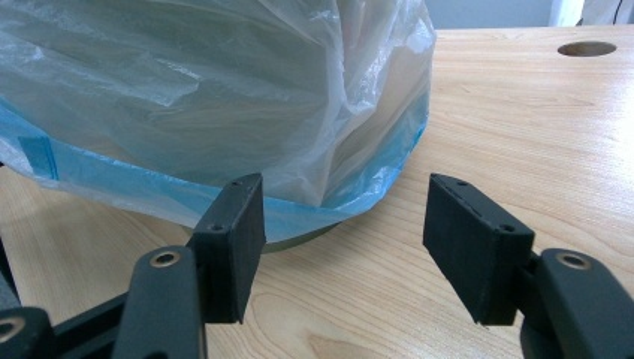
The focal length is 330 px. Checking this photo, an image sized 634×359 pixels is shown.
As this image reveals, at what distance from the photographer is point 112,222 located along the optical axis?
0.271m

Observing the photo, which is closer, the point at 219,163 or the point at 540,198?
the point at 219,163

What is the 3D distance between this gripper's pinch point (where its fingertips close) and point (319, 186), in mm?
38

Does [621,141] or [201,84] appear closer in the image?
[201,84]

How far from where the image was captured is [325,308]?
0.167m

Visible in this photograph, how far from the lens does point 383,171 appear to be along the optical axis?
0.186m

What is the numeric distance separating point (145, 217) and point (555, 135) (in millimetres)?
325

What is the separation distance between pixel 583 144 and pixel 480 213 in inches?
8.32

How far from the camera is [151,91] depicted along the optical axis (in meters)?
0.126

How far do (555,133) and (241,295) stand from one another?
26.4 centimetres

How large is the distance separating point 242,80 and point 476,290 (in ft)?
0.344

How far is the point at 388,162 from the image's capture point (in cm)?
18.9

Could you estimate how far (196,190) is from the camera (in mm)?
135

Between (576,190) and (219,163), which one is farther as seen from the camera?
(576,190)

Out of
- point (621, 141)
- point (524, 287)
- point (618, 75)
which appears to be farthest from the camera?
point (618, 75)

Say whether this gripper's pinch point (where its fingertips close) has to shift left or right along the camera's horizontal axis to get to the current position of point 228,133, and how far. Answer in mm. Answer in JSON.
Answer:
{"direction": "left", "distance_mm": 46}

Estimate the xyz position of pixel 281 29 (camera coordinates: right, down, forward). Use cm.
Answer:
(-1.2, -5.3, 11.5)

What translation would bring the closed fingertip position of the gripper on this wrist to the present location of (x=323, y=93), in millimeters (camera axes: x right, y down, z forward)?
(-6, -41, 17)

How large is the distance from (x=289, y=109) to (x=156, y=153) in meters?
0.061

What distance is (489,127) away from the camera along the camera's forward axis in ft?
0.874

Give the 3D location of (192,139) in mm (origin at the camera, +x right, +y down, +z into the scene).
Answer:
(-52, -17, 137)

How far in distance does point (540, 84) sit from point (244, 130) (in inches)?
12.01

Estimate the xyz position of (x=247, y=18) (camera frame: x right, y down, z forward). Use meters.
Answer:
(-0.024, -0.056, 0.114)

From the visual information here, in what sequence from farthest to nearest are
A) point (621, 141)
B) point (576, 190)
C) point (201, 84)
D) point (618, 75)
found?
point (618, 75), point (621, 141), point (576, 190), point (201, 84)

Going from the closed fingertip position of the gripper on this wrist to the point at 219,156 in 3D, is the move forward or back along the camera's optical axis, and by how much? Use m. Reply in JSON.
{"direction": "forward", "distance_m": 0.028}

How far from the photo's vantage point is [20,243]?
0.277 meters

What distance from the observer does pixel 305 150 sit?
0.141 metres
